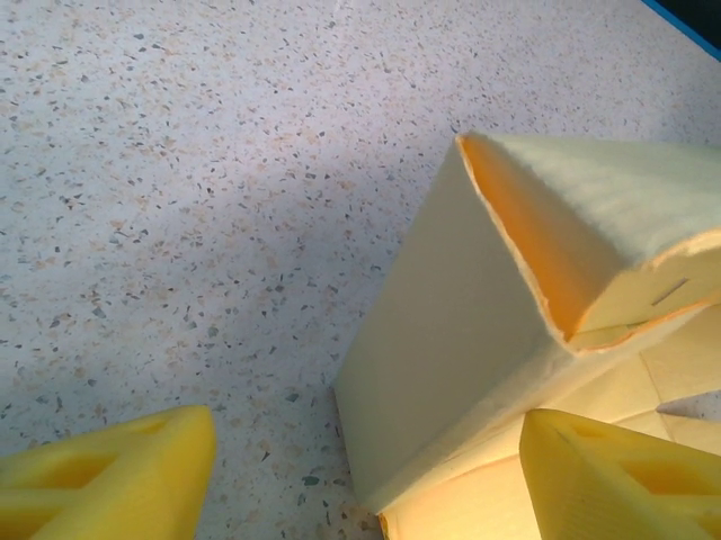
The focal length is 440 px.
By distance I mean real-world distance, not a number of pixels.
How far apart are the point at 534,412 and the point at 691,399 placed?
0.565 feet

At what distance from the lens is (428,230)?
0.282 feet

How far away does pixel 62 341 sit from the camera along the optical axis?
0.133 meters

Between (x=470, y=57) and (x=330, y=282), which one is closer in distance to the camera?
(x=330, y=282)

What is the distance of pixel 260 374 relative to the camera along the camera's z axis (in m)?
0.148

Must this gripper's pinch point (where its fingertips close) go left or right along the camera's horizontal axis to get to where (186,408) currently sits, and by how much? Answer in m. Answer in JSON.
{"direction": "left", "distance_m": 0.036}

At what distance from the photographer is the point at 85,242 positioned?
14.9 centimetres

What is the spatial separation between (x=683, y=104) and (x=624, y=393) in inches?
12.81

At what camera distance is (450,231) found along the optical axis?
7.9cm

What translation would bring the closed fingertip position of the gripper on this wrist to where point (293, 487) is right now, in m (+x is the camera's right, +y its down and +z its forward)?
(-0.022, 0.033, 0.041)

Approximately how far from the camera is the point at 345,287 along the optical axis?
175 mm

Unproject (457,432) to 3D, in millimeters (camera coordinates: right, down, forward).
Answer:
(19, 32, 85)

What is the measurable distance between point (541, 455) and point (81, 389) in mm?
125

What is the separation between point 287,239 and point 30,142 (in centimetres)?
10.0

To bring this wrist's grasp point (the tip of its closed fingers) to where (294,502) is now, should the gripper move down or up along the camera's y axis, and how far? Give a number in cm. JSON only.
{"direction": "down", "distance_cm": 3.7}

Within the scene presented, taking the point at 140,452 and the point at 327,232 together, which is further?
the point at 327,232

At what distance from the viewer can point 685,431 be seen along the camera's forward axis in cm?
19.0

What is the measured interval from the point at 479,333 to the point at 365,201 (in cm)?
13.5

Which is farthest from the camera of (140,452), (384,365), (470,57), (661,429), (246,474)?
(470,57)

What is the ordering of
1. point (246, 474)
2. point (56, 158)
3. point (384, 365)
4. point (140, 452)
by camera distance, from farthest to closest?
point (56, 158) > point (246, 474) > point (384, 365) > point (140, 452)

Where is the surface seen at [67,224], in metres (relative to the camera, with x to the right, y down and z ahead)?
(-0.102, -0.016, 0.150)

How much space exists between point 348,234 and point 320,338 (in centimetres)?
4.9

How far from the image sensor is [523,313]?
0.063 m

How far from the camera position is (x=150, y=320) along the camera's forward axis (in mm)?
144

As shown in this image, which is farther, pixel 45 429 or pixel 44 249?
pixel 44 249

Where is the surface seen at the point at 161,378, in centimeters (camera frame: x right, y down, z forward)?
(-6.2, 3.4, 13.7)

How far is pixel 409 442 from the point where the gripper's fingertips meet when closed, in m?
0.014
